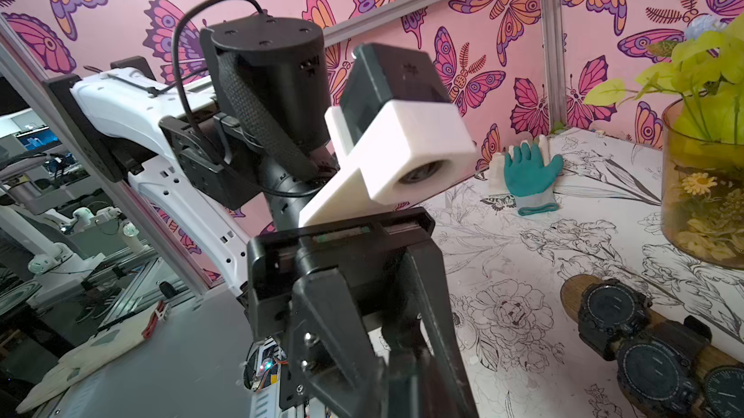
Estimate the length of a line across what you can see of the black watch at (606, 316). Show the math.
Real size: about 6.5 cm
Opposite edges: (584, 341), (632, 289)
Size in the image = sqrt((632 - 584)^2 + (341 - 289)^2) = 71 px
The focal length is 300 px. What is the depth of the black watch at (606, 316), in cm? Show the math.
Distance from the camera = focal length * real size / size in the image = 300 * 6.5 / 71 = 27.5 cm
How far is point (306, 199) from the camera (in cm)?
17.5
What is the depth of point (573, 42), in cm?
72.8
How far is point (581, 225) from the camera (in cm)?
51.4
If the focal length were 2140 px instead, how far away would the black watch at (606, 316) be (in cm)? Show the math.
Distance from the camera = focal length * real size / size in the image = 2140 * 6.5 / 71 = 195.9 cm
